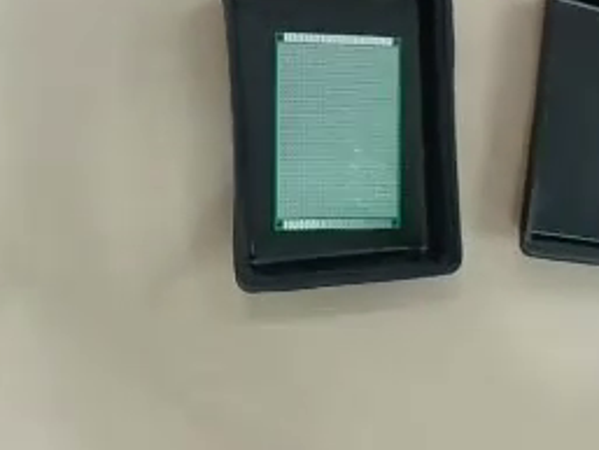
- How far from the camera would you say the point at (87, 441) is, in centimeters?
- The depth is 49.8 centimeters.
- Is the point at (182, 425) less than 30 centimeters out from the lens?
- nope
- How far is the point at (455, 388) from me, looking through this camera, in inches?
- 21.5 inches, roughly.
